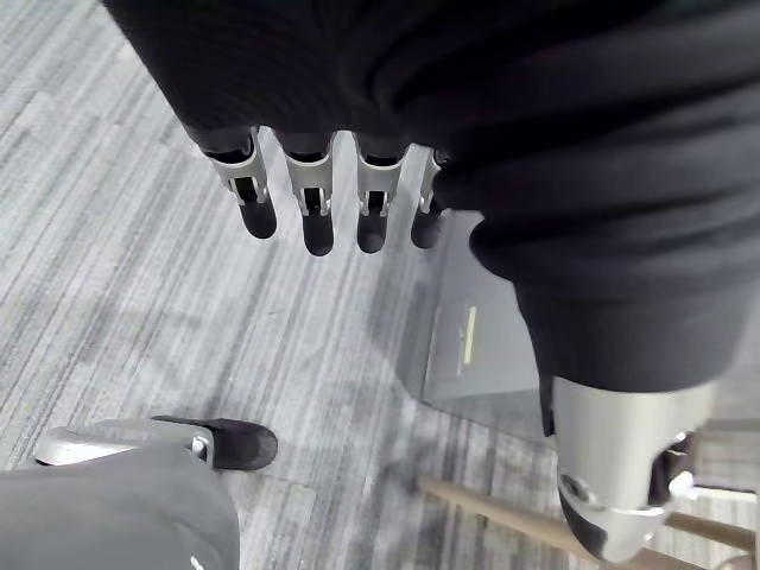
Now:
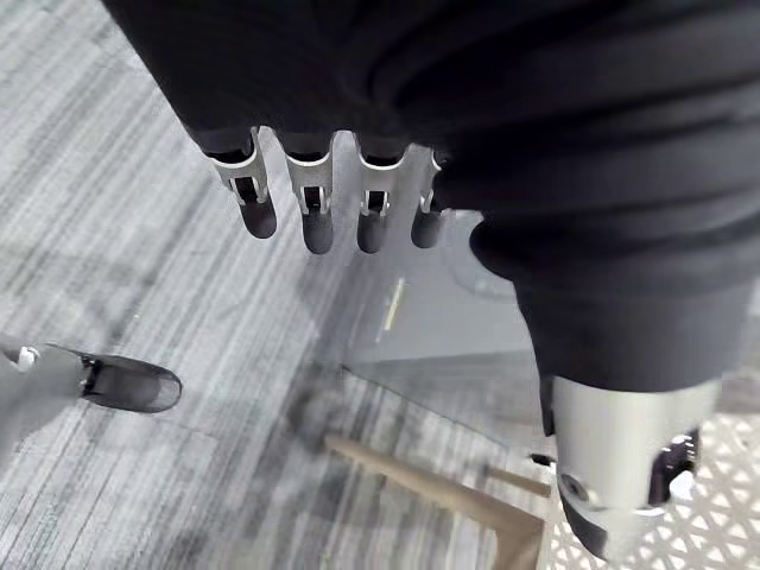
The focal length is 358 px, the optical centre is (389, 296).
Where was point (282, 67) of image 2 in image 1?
on the gripper
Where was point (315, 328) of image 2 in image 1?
[389, 367]
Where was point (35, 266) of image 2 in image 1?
[139, 350]
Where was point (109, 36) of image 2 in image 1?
[172, 129]
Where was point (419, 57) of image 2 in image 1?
on the gripper
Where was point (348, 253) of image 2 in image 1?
[413, 289]
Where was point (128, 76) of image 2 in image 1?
[194, 162]
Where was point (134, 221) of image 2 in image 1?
[218, 293]
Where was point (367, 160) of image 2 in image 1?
on the gripper
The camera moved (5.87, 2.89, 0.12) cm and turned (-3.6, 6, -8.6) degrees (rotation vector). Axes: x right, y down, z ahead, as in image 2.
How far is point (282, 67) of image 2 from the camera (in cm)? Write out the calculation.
Match in image 1: it moves with the camera, so can't triangulate
Depth by eye ~ 6.4 cm
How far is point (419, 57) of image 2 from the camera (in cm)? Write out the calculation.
Match in image 1: it moves with the camera, so can't triangulate
Depth by eye ~ 5.1 cm
